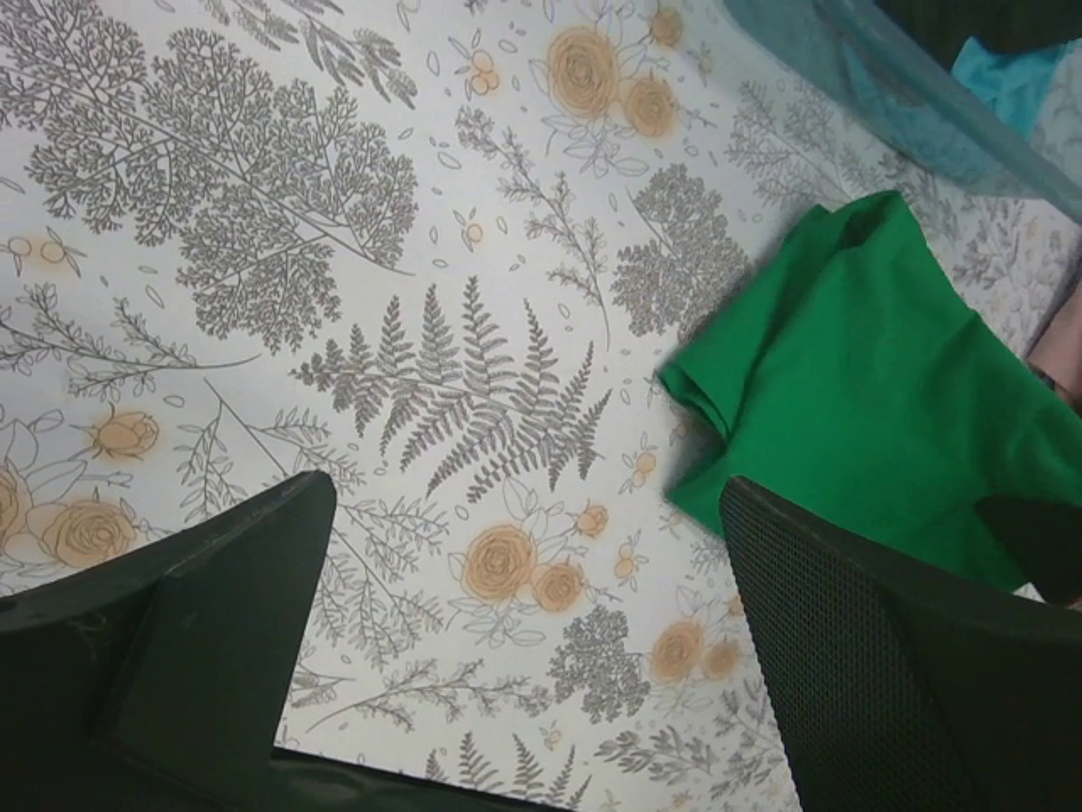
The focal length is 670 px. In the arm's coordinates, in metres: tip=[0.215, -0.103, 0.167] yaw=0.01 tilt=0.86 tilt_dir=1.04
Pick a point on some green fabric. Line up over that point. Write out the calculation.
Green fabric: at (857, 393)
Going straight down, the gripper lands at: (339, 402)
Error right in the image ~ 0.300 m
Error up in the image ~ -0.011 m
Image right, in the arm's axes = (cos(yaw), sin(yaw)) = (cos(0.01), sin(0.01)) = (1.000, 0.010)
Image up, in the arm's axes = (-sin(yaw), cos(yaw)) = (-0.010, 1.000)
Move = error right * image right + error up * image up = 0.300 * (1.000, 0.010) + (-0.011) * (-0.010, 1.000) = (0.300, -0.008) m
Goal = tip + move = (0.215, -0.103) + (0.300, -0.008) = (0.515, -0.111) m
Length of the move = sqrt(0.300**2 + (-0.008)**2) = 0.300 m
Lined up already (within 0.02 m)? 0.300 >= 0.02, so no
